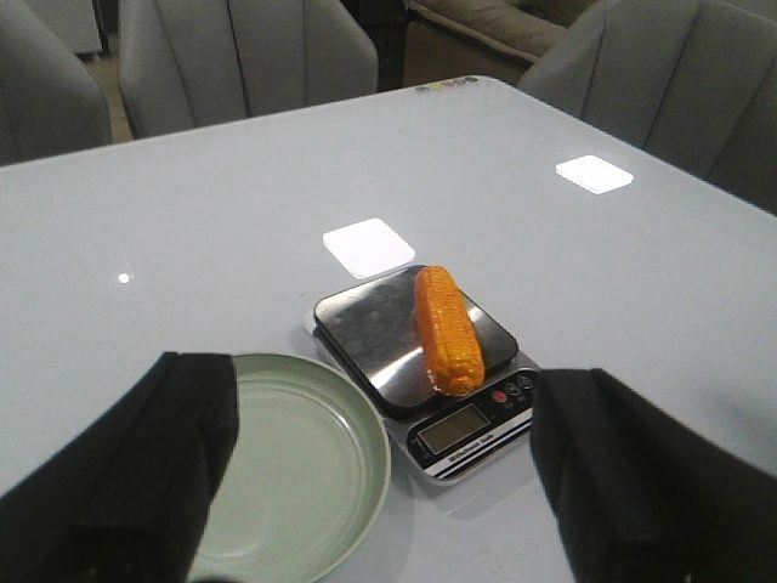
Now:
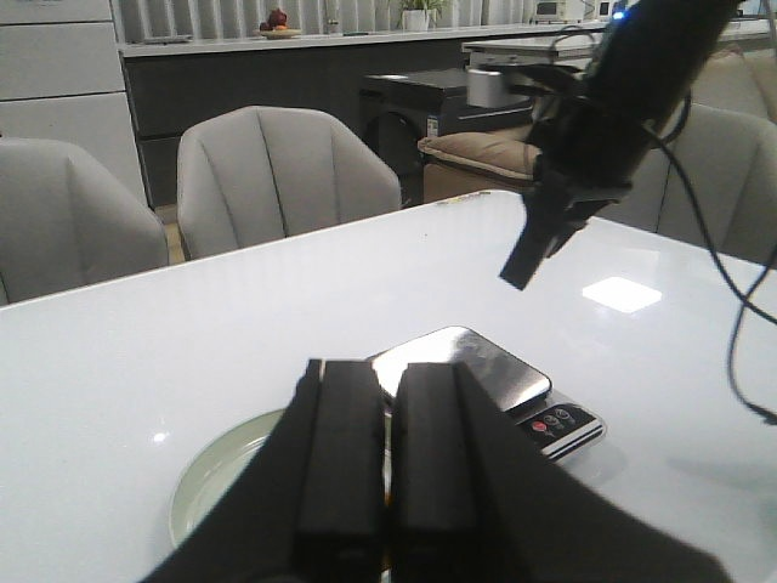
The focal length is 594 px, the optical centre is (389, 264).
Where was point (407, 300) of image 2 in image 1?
[373, 216]
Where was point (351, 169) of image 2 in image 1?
[324, 32]
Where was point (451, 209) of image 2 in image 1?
[431, 98]
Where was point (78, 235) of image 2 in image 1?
[3, 91]
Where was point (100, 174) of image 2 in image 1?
[25, 18]
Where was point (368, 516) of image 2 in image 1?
on the gripper
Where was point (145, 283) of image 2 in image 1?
[77, 166]
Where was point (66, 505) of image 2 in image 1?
out of view
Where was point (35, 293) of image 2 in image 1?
out of view
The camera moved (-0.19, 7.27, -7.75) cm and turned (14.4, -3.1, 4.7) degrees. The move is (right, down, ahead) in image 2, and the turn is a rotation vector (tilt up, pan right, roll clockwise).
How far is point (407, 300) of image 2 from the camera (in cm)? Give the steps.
Match in image 1: (373, 216)
Lens distortion: small
Corrected for the turn = (373, 216) rotated by (-14.4, 3.1, -4.7) degrees = (408, 366)
Parallax in y = 366 - 300 = 66 px
Pixels from centre = 366 - 264 = 102 px
Depth = (focal length * move down - pixels from centre * move ahead) / parallax = (594 * 7.27 - 102 * (-7.75)) / 66 = (4318.38 - (-790.5)) / 66 = 5108.88 / 66 = 77.4 cm
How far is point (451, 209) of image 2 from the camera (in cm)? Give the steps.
Match in image 1: (431, 98)
Lens distortion: small
Corrected for the turn = (431, 98) rotated by (-14.4, 3.1, -4.7) degrees = (454, 247)
Parallax in y = 247 - 209 = 38 px
Pixels from centre = 247 - 264 = -17 px
Depth = (focal length * move down - pixels from centre * move ahead) / parallax = (594 * 7.27 - (-17) * (-7.75)) / 38 = (4318.38 - 131.75) / 38 = 4186.63 / 38 = 110.2 cm
